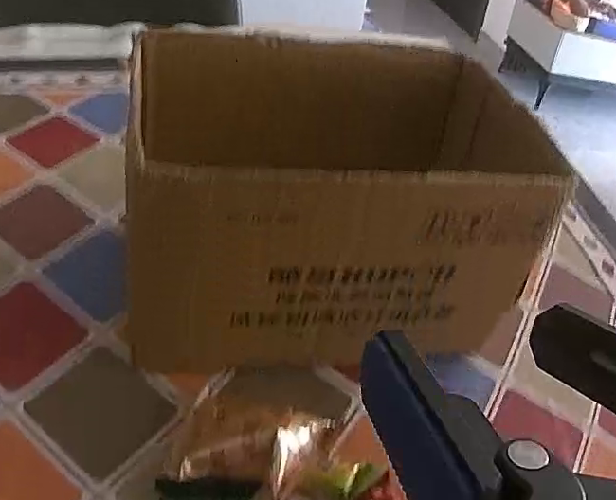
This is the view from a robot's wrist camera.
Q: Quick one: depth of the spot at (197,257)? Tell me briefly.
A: The spot at (197,257) sits about 26.6 centimeters away.
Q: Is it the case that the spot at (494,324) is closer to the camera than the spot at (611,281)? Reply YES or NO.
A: YES
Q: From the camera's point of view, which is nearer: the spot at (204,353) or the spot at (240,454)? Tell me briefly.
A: The spot at (240,454) is closer to the camera.
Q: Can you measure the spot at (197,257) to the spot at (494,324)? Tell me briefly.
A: Best guess: 20.3 centimeters.
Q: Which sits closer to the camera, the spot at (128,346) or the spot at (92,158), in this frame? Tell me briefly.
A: I'd say the spot at (128,346).
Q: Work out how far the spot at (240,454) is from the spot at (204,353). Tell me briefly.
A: About 7.0 centimeters.
